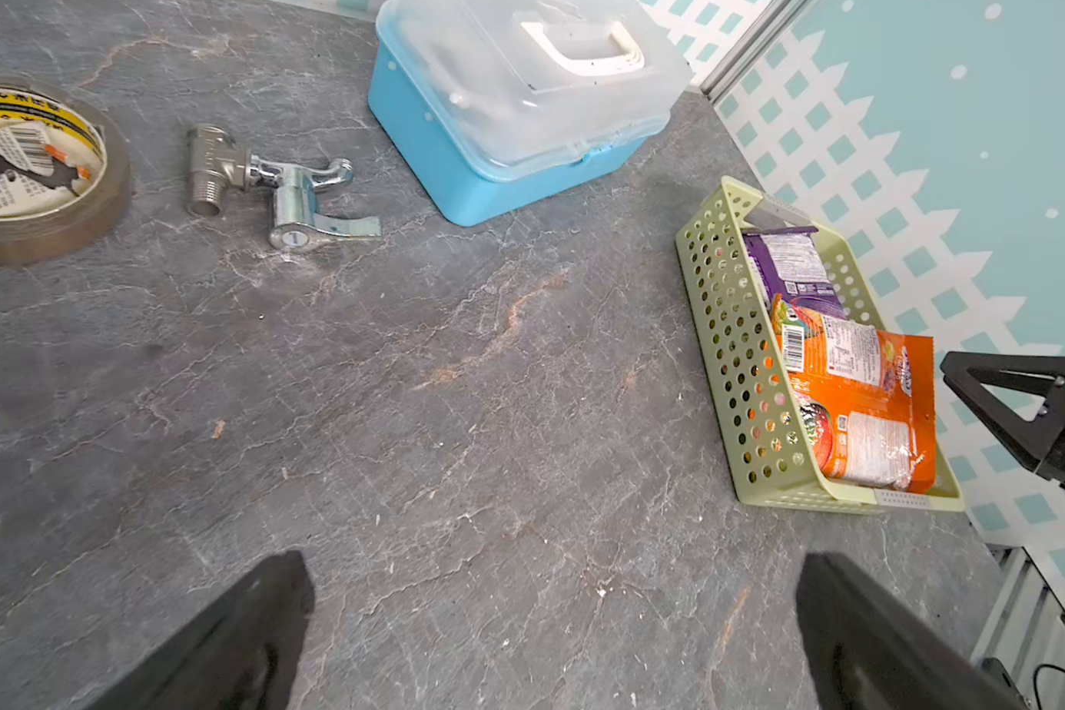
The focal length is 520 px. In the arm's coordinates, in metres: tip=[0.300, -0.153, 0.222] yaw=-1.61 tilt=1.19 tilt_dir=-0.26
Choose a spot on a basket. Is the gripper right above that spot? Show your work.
Basket: pixel (770, 456)
Going straight down, the gripper lands at: (328, 671)
Gap right in the picture ≈ 0.290 m
Gap up in the picture ≈ 0.135 m
Picture right, in the arm's axes = (cos(yaw), sin(yaw)) = (cos(-1.61), sin(-1.61)) = (-0.039, -0.999)
Picture up, in the arm's axes = (-sin(yaw), cos(yaw)) = (0.999, -0.039)
Move = gap right × picture right + gap up × picture up = 0.290 × (-0.039, -0.999) + 0.135 × (0.999, -0.039) = (0.124, -0.295) m
New position = tip + move = (0.300, -0.153) + (0.124, -0.295) = (0.424, -0.448) m
Length of the move = √(0.124² + (-0.295)²) = 0.320 m
Lined up (within 0.02 m)? 0.320 ≥ 0.02, so no
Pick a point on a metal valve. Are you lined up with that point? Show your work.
Metal valve: pixel (222, 164)
Going straight down, the gripper lands at: (328, 671)
Gap right in the picture ≈ -0.125 m
Gap up in the picture ≈ 0.235 m
Picture right, in the arm's axes = (cos(yaw), sin(yaw)) = (cos(-1.61), sin(-1.61)) = (-0.039, -0.999)
Picture up, in the arm's axes = (-sin(yaw), cos(yaw)) = (0.999, -0.039)
Move = gap right × picture right + gap up × picture up = -0.125 × (-0.039, -0.999) + 0.235 × (0.999, -0.039) = (0.240, 0.116) m
New position = tip + move = (0.300, -0.153) + (0.240, 0.116) = (0.540, -0.037) m
Length of the move = √(0.240² + 0.116²) = 0.267 m
Lined up (within 0.02 m)? 0.267 ≥ 0.02, so no
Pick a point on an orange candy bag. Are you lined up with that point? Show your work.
Orange candy bag: pixel (862, 382)
Going straight down, the gripper lands at: (328, 671)
Gap right in the picture ≈ 0.375 m
Gap up in the picture ≈ 0.197 m
Picture right, in the arm's axes = (cos(yaw), sin(yaw)) = (cos(-1.61), sin(-1.61)) = (-0.039, -0.999)
Picture up, in the arm's axes = (-sin(yaw), cos(yaw)) = (0.999, -0.039)
Move = gap right × picture right + gap up × picture up = 0.375 × (-0.039, -0.999) + 0.197 × (0.999, -0.039) = (0.182, -0.382) m
New position = tip + move = (0.300, -0.153) + (0.182, -0.382) = (0.482, -0.535) m
Length of the move = √(0.182² + (-0.382)²) = 0.423 m
Lined up (within 0.02 m)? 0.423 ≥ 0.02, so no
